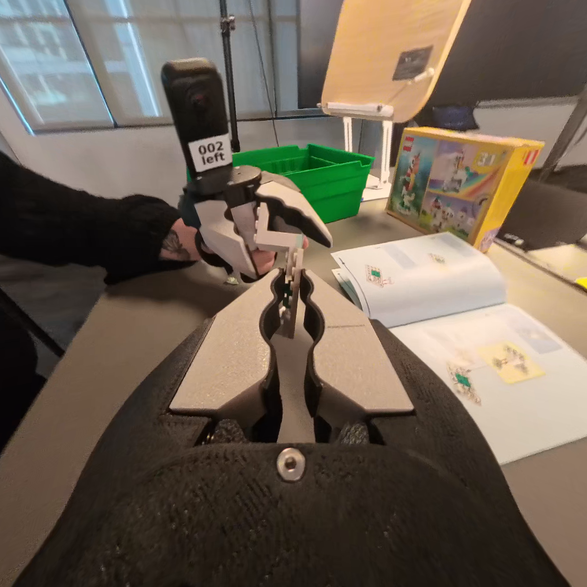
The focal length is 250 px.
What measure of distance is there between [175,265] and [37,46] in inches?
122.75

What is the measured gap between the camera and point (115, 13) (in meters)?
1.936

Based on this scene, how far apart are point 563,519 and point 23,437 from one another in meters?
0.365

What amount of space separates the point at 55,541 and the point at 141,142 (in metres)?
3.109

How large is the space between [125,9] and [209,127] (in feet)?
9.767

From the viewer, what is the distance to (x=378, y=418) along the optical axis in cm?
6.3

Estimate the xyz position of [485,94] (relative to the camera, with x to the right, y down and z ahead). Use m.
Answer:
(1.064, -1.101, 1.364)

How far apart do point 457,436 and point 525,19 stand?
2092 mm

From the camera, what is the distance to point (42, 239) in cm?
28.9

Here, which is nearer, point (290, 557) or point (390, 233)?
point (290, 557)

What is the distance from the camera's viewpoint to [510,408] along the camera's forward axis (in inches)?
7.53

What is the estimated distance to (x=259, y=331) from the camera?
90mm

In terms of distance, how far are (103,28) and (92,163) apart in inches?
41.11

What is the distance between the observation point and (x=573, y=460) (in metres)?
0.166

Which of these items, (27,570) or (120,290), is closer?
(27,570)

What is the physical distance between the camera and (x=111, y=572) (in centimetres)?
3.8

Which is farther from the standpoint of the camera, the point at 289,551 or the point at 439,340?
the point at 439,340

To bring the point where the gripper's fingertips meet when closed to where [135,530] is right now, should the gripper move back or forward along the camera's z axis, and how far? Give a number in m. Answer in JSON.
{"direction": "back", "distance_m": 0.111}

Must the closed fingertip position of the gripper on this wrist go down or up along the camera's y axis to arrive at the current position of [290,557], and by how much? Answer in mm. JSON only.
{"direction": "down", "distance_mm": 56}

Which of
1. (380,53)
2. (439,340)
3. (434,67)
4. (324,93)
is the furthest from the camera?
(324,93)

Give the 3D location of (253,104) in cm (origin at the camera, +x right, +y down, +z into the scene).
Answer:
(-39.5, -185.7, 241.8)

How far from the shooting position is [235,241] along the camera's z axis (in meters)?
0.162

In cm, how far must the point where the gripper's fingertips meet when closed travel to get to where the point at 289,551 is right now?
12.6

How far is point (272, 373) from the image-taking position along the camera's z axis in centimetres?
7.4

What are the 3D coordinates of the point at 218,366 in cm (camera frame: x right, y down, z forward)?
(-2.3, 2.3, 7.6)

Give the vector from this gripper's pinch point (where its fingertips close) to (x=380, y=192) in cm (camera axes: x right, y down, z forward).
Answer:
(20.6, -22.5, 43.1)

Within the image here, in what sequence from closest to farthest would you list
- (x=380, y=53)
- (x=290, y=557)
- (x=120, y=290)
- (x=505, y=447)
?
(x=290, y=557) → (x=505, y=447) → (x=120, y=290) → (x=380, y=53)
